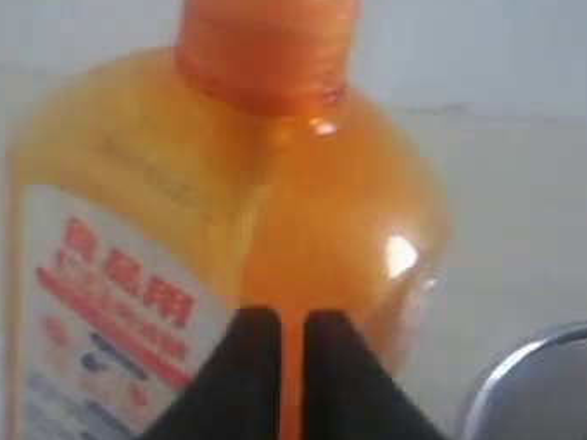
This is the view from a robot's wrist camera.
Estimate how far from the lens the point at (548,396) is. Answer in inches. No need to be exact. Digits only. 13
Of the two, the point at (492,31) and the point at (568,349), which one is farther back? point at (492,31)
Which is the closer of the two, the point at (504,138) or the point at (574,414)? point at (574,414)
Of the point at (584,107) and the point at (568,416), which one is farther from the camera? point at (584,107)
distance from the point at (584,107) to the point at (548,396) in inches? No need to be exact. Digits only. 14
